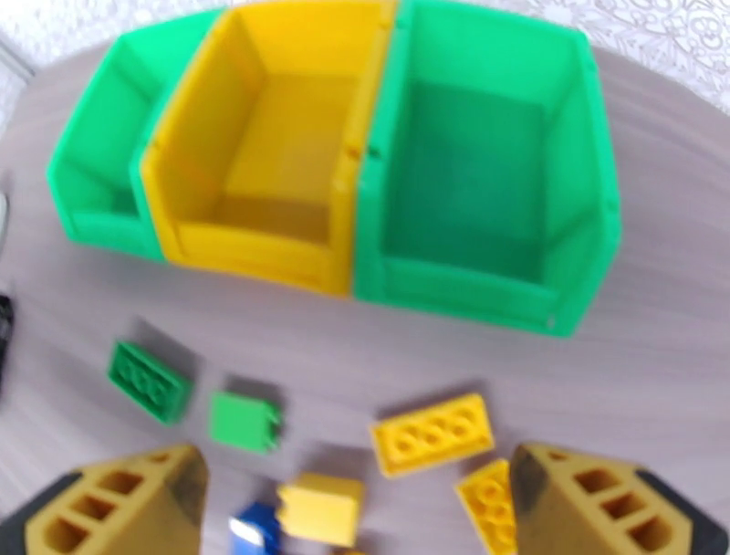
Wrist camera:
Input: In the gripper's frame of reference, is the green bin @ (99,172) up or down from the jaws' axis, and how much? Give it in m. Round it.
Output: In the end effector's frame, the vertical correction needed to align with the green bin @ (99,172) is 0.05 m up.
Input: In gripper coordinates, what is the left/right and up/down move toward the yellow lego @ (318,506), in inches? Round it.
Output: It's 1 in to the left and 4 in down.
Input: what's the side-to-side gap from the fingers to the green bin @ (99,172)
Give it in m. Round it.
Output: It comes to 0.22 m to the left.
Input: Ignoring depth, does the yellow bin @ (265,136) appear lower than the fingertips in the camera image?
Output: No.
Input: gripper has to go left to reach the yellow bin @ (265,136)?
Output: yes
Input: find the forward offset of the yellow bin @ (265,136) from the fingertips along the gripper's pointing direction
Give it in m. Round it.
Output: 0.22 m along the approach axis.
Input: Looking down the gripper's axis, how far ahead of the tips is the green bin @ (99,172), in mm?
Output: The green bin @ (99,172): 204 mm.
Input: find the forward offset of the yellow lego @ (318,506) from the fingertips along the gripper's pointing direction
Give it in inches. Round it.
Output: Roughly 2 in.
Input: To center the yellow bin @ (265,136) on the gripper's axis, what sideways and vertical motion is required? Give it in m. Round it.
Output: The alignment correction needed for the yellow bin @ (265,136) in the end effector's frame is 0.07 m to the left and 0.06 m up.
